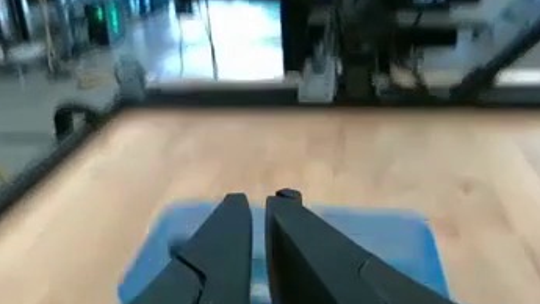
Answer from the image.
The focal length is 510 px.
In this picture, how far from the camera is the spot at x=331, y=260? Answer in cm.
about 7.6 cm
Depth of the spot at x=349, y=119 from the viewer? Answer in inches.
about 28.7 in
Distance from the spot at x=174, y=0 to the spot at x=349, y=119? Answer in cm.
about 73.4 cm
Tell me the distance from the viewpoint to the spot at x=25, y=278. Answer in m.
about 0.427 m
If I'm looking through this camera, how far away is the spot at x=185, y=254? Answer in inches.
about 3.0 in
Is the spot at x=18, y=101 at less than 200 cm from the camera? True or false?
false
